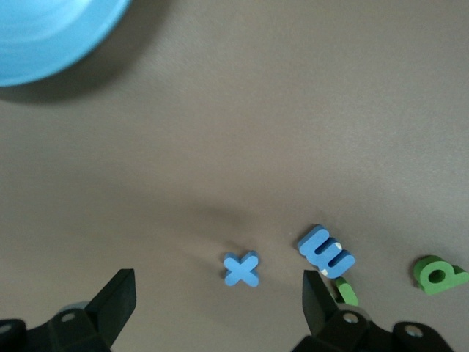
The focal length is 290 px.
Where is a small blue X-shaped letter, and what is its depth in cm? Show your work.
Pixel: (239, 269)
Opposite edges: (226, 268), (253, 268)
Size in the image = 253 - 226 = 27 px
Actual size ~ 1.9 cm
Distance = focal length * actual size / size in the image = 290 * 1.9 / 27 = 20.4 cm
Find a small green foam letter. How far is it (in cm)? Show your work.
Pixel: (437, 276)
Opposite edges: (416, 280), (455, 266)
Size in the image = sqrt((455 - 416)**2 + (280 - 266)**2) = 41 px
Actual size ~ 2.8 cm
Distance = focal length * actual size / size in the image = 290 * 2.8 / 41 = 19.8 cm
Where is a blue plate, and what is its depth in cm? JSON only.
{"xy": [46, 34], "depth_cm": 16.4}
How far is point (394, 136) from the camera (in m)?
0.19
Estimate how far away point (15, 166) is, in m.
0.19
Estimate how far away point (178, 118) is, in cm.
18.5
